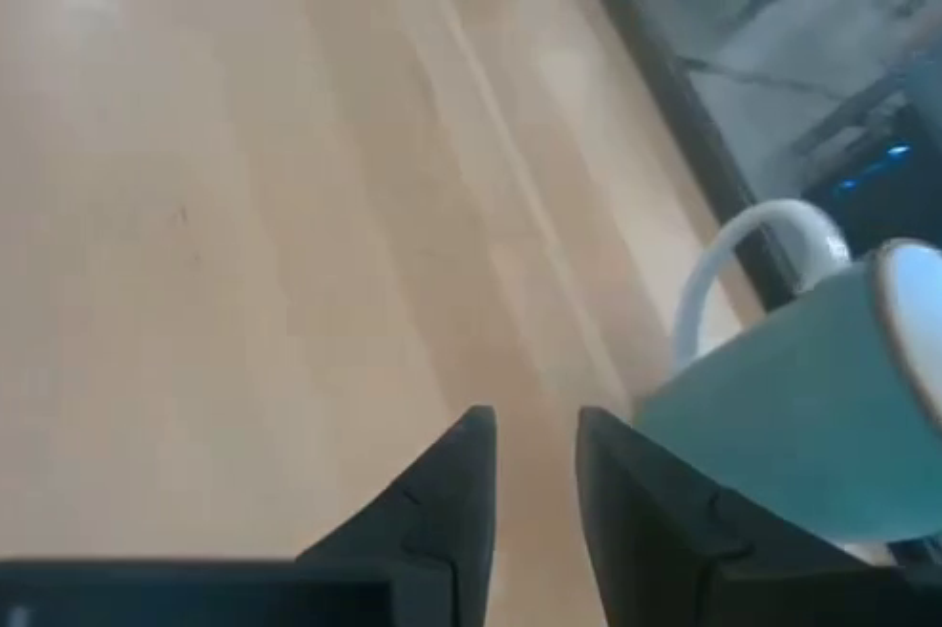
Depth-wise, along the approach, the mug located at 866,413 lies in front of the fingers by 6.8 centimeters.
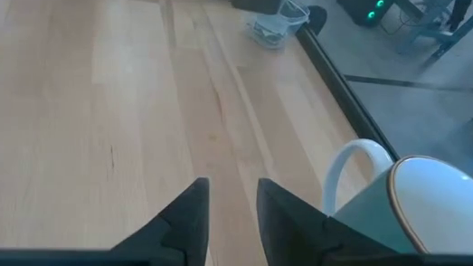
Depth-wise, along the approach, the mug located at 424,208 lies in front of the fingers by 5.2 centimeters.
